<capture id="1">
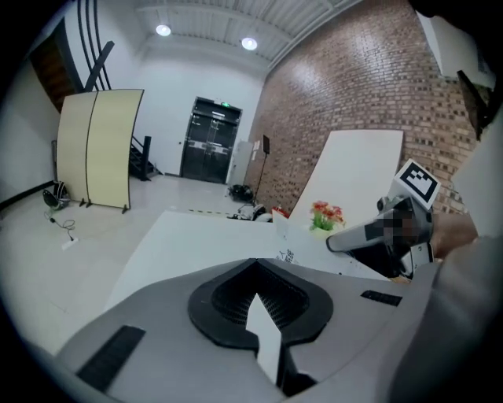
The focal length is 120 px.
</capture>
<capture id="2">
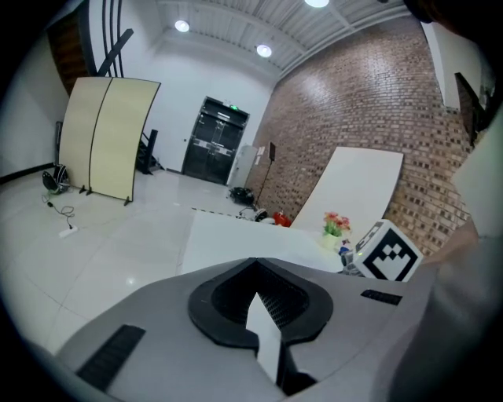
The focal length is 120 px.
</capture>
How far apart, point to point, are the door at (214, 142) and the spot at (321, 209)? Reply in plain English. Taking depth into account, the door at (214, 142) and the spot at (321, 209) are 15.4 feet apart.
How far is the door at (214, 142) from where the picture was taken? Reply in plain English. The distance from the camera to the door at (214, 142) is 14.6 feet.
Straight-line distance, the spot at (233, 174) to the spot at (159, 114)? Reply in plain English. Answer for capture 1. In the real scene, the spot at (233, 174) and the spot at (159, 114) are separated by 12.4 feet, point to point.
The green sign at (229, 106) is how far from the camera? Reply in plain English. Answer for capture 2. From the lens, the green sign at (229, 106) is about 13.2 feet away.
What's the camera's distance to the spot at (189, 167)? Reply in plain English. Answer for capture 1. As far as I can tell, the spot at (189, 167) is 14.5 feet from the camera.
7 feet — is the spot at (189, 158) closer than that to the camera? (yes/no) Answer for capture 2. no
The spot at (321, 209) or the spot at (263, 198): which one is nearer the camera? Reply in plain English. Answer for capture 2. Of the spot at (321, 209) and the spot at (263, 198), nearest the camera position is the spot at (321, 209).
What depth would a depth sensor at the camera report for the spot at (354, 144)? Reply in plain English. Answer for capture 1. The camera sees the spot at (354, 144) at a depth of 3.2 feet.
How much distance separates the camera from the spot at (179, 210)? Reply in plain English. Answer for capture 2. The camera is separated from the spot at (179, 210) by 6.1 feet.
